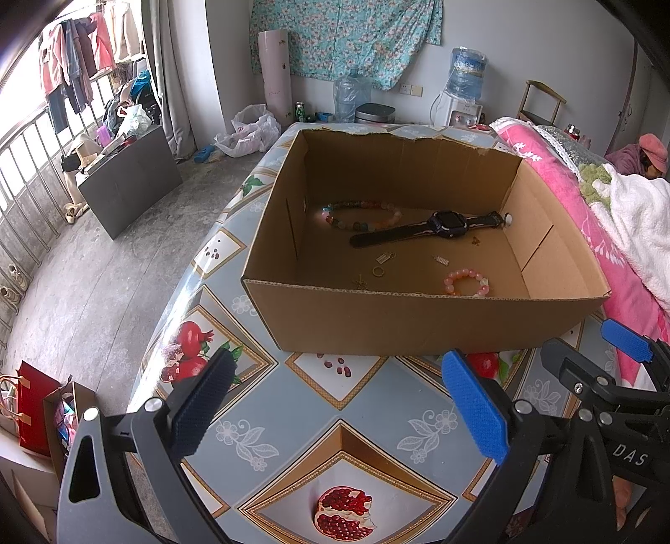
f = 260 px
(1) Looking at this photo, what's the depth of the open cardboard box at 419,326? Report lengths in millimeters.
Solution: 167 mm.
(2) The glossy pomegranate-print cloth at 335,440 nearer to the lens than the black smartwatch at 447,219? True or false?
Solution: True.
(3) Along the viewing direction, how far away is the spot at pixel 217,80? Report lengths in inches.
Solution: 43.0 in.
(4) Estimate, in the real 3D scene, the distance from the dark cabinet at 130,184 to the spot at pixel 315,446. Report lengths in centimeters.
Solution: 145.2 cm.
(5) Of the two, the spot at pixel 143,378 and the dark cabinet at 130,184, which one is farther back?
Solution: The dark cabinet at 130,184.
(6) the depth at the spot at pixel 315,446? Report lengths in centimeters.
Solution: 18.3 cm.
